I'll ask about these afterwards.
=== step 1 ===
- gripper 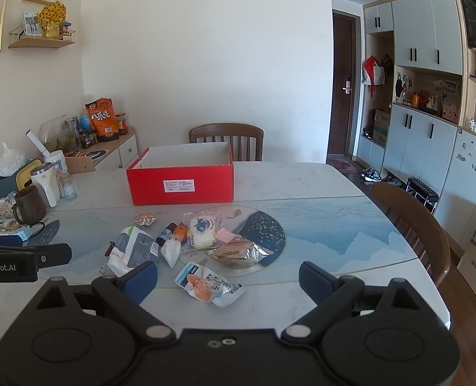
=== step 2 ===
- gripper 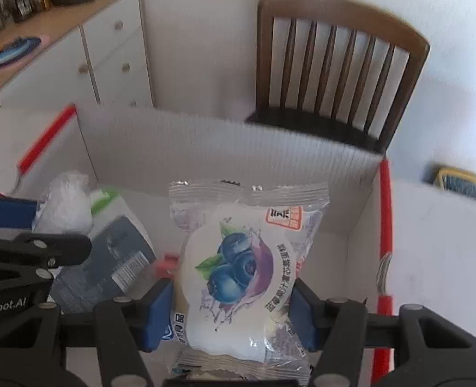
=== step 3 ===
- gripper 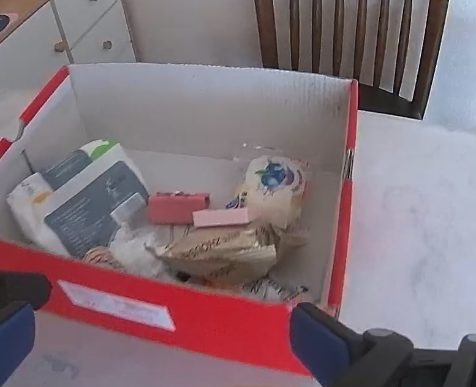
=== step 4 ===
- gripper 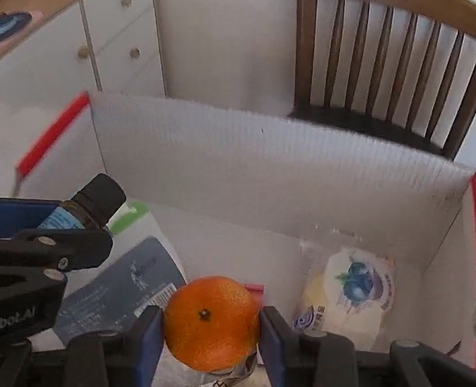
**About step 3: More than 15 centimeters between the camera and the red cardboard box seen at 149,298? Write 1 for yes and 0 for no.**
1

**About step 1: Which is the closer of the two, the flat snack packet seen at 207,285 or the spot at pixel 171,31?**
Pretty sure it's the flat snack packet seen at 207,285.

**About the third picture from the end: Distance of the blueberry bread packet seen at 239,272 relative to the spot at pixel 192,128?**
It's about 17.1 centimeters.

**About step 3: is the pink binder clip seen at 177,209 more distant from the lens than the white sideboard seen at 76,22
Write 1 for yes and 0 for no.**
0

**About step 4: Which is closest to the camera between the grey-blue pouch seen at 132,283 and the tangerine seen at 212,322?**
The tangerine is the nearer one.

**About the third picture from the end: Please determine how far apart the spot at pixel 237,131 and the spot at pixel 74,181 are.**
Roughly 13.2 centimeters.

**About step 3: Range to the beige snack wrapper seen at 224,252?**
Approximately 31.4 centimeters.

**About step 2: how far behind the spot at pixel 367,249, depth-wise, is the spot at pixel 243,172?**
About 6.0 centimeters.

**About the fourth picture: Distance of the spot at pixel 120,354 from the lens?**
The spot at pixel 120,354 sits about 9.3 centimeters away.

